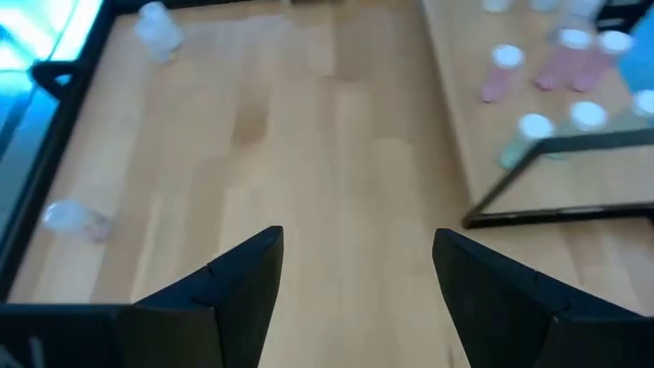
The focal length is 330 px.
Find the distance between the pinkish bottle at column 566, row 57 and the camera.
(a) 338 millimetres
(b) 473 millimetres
(a) 338 millimetres
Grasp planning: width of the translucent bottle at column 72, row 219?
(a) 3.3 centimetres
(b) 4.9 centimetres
(a) 3.3 centimetres
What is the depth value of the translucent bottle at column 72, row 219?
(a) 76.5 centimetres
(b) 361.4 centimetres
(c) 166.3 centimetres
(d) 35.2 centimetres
(d) 35.2 centimetres
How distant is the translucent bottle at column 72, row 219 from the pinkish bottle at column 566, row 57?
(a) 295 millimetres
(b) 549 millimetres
(b) 549 millimetres
